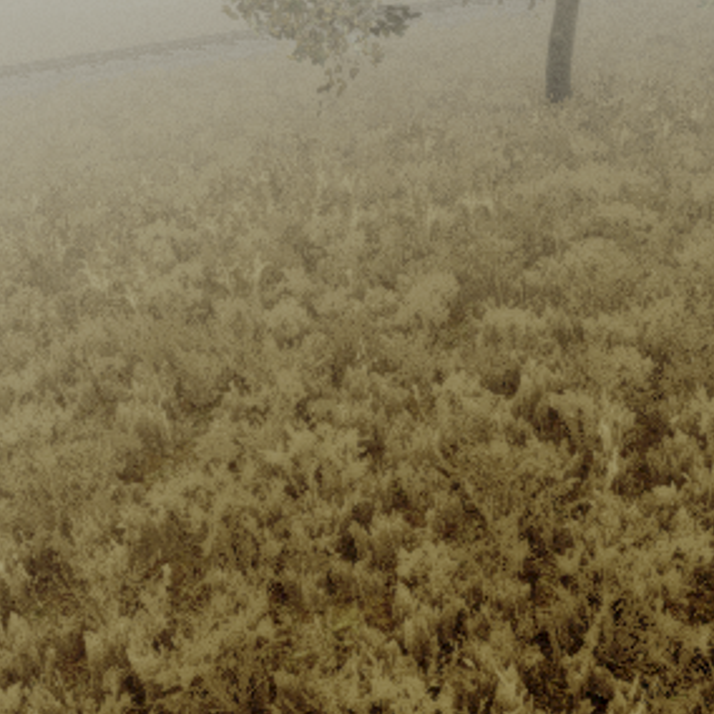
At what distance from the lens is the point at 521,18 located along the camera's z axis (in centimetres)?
2436

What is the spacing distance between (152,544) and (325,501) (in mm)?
1207

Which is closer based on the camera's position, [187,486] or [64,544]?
[64,544]

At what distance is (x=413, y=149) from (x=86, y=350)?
638 centimetres

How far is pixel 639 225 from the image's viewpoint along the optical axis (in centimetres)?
871

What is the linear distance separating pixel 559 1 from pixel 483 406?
9.53 meters

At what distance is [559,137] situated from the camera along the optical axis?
451 inches

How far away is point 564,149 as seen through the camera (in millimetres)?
11285

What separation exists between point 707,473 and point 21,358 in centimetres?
588

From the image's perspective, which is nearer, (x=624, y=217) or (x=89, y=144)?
(x=624, y=217)

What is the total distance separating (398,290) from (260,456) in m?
3.26

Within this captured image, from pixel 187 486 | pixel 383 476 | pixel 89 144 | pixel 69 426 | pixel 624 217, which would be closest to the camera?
pixel 187 486

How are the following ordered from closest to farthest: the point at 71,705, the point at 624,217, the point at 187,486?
the point at 71,705 < the point at 187,486 < the point at 624,217

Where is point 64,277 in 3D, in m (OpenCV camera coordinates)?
(-3.51, -0.99, 9.42)

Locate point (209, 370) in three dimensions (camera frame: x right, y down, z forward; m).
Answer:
(-1.29, 0.08, 7.05)

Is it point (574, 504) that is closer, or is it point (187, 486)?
point (574, 504)

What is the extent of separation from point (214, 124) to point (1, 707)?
45.4 feet

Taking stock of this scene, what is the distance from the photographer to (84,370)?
746cm

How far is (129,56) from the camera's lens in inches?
943

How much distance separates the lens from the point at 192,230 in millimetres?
9786

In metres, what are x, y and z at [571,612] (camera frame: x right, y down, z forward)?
(1.13, 1.31, 4.63)

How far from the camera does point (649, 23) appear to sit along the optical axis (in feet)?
71.5

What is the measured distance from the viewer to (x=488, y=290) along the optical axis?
27.2 ft
